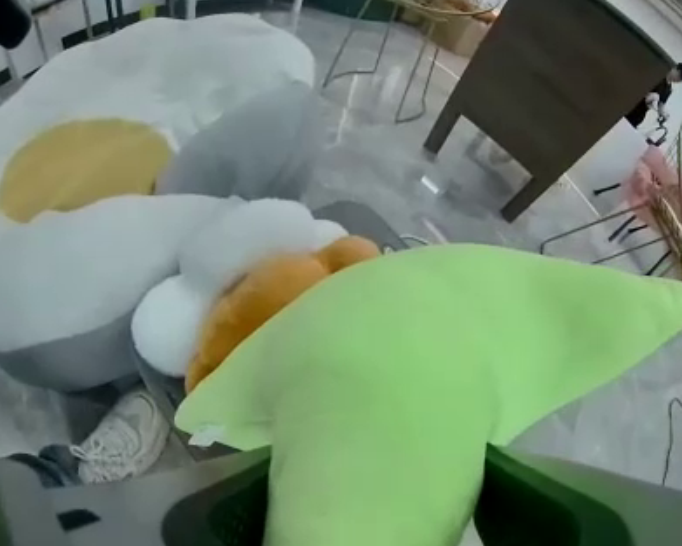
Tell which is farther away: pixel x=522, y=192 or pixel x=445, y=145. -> pixel x=445, y=145
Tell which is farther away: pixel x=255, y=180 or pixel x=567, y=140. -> pixel x=567, y=140
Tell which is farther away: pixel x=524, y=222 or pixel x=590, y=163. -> pixel x=590, y=163
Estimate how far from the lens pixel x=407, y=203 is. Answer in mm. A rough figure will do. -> 794 mm
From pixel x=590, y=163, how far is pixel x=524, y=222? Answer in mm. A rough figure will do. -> 1519 mm
